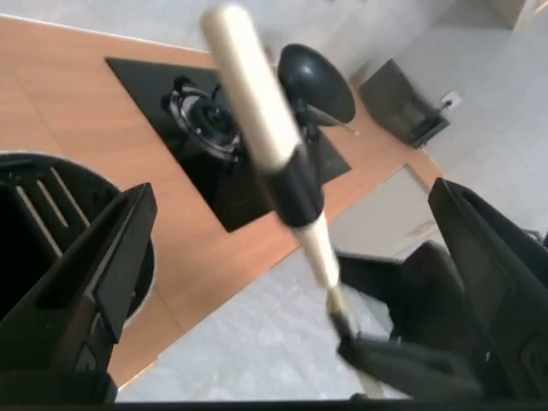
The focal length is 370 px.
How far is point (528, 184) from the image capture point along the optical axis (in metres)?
1.69

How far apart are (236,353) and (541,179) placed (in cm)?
154.7

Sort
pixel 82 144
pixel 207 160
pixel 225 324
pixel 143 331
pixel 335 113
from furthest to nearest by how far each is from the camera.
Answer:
pixel 225 324, pixel 335 113, pixel 207 160, pixel 82 144, pixel 143 331

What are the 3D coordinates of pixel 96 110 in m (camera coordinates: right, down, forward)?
(-0.284, -0.153, 0.583)

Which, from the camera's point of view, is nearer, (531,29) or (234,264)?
(234,264)

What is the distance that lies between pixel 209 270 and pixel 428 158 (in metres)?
1.60

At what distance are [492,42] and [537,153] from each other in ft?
1.74

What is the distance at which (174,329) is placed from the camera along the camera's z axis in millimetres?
458

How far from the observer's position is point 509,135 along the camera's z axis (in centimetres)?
169.0

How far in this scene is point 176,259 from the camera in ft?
1.72

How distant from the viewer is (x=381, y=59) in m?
1.74

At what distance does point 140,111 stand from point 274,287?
1.39 m

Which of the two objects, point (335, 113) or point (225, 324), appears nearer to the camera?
point (335, 113)

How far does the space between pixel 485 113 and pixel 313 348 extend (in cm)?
141.3

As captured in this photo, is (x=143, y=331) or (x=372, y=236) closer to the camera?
(x=143, y=331)

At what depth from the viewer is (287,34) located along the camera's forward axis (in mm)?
1074

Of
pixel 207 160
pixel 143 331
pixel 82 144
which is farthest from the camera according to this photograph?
pixel 207 160

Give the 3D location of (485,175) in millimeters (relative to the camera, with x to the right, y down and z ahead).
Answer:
(1005, -145, 1766)

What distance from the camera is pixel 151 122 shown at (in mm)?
654

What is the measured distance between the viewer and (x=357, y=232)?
1.79 m

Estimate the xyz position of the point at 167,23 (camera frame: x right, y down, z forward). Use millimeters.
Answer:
(-233, -396, 797)

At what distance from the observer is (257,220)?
0.71 metres

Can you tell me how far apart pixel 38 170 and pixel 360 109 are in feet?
4.79
